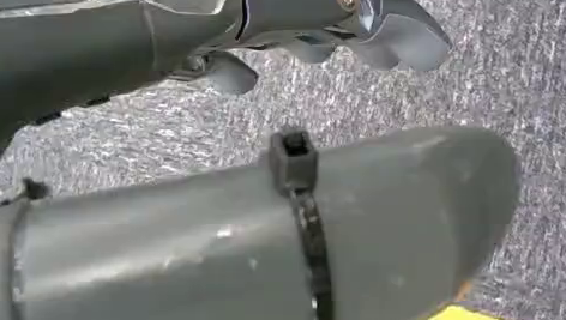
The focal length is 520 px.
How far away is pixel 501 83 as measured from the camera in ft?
1.859

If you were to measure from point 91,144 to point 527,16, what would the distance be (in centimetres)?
66.7

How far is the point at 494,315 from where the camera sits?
54.4 centimetres

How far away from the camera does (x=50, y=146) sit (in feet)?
3.011

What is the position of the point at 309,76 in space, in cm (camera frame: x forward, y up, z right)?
(68.3, 10.8, 3.6)

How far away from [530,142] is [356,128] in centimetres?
20.1

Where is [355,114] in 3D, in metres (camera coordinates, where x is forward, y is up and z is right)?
(0.648, 0.056, 0.091)

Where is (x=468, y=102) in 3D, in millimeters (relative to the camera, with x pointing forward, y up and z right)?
(582, 65, 210)

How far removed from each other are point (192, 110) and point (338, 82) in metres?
0.231

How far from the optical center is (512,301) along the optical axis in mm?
537

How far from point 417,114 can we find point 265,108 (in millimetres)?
209

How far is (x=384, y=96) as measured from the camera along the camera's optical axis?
0.631 metres

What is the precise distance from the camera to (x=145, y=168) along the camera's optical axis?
31.81 inches

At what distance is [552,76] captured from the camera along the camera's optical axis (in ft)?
1.779

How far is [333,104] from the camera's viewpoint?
664mm

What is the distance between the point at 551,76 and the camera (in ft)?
1.781
